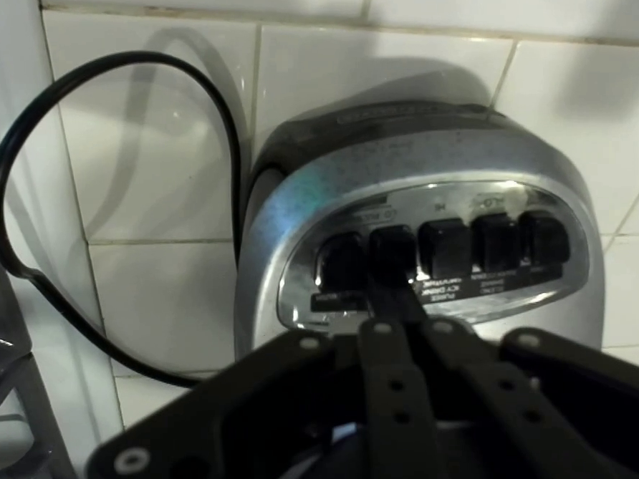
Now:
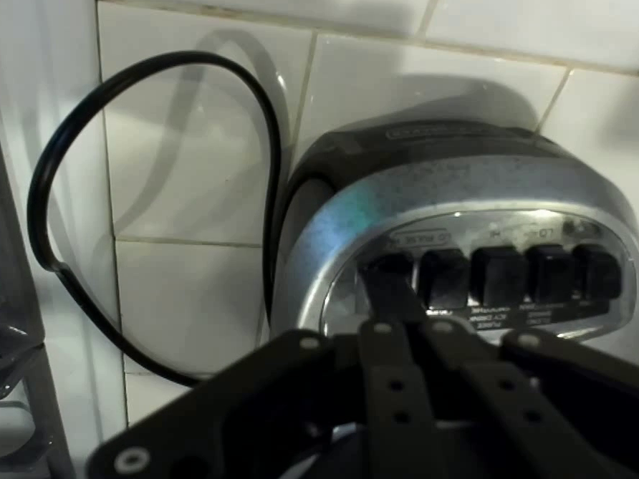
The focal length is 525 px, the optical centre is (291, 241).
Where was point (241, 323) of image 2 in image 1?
[220, 319]
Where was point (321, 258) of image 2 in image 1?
[273, 243]
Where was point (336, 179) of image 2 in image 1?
[286, 166]
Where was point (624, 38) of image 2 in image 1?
[565, 7]
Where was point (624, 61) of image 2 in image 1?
[571, 29]
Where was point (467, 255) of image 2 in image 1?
[414, 230]
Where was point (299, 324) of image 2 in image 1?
[259, 310]
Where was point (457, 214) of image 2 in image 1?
[401, 190]
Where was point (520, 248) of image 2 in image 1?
[466, 220]
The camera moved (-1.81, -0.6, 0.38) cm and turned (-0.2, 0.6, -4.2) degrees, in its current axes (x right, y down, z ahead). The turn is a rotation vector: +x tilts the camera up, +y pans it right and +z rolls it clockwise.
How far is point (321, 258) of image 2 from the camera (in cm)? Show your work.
Same point in image 1: (273, 243)
Lens distortion: small
Without the rotation = (273, 243) rotated by (0.2, -0.6, 4.2) degrees = (267, 240)
Parallax in x = 267 - 321 = -54 px
Pixels from centre = 267 - 291 = -24 px
Depth = (focal length × move right - pixels from centre × move ahead) / parallax = (525 × (-1.81) - (-24) × 0.38) / (-54) = (-950.25 - (-9.12)) / (-54) = -941.13 / (-54) = 17.4 cm
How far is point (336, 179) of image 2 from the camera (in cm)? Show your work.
Same point in image 1: (286, 166)
Lens distortion: small
Without the rotation = (286, 166) rotated by (0.2, -0.6, 4.2) degrees = (286, 164)
Parallax in x = 286 - 336 = -50 px
Pixels from centre = 286 - 291 = -5 px
Depth = (focal length × move right - pixels from centre × move ahead) / parallax = (525 × (-1.81) - (-5) × 0.38) / (-50) = (-950.25 - (-1.9)) / (-50) = -948.35 / (-50) = 19.0 cm
